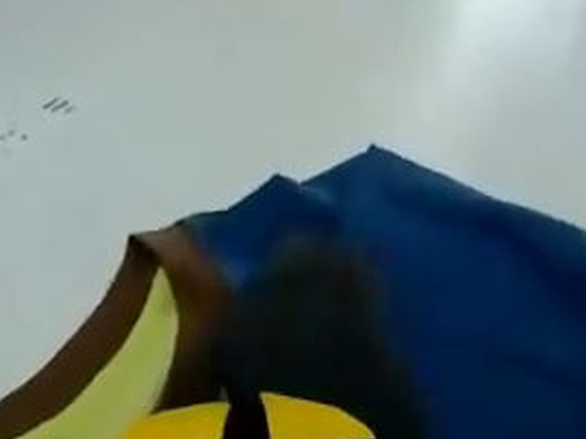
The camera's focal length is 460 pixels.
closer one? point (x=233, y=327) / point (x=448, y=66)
point (x=233, y=327)
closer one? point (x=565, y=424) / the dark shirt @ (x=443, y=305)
point (x=565, y=424)
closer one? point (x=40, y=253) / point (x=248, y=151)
point (x=40, y=253)
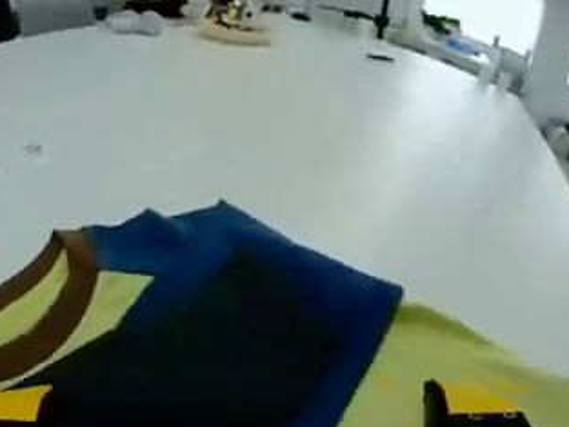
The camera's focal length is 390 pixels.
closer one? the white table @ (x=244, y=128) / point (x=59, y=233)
point (x=59, y=233)
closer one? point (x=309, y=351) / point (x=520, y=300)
point (x=309, y=351)
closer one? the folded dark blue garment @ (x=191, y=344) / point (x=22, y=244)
the folded dark blue garment @ (x=191, y=344)
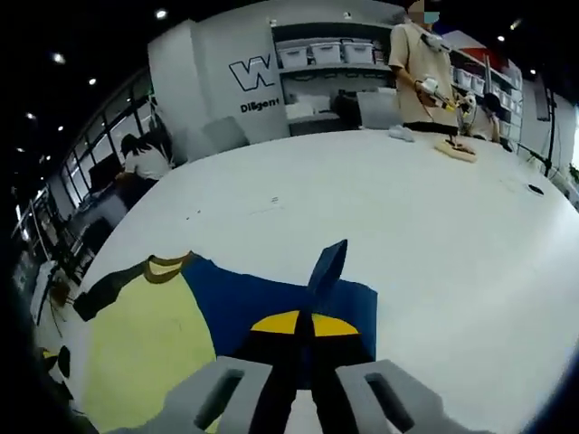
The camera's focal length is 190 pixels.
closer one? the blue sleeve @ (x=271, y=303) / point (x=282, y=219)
the blue sleeve @ (x=271, y=303)
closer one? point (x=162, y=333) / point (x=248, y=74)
point (x=162, y=333)
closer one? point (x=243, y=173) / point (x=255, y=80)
point (x=243, y=173)
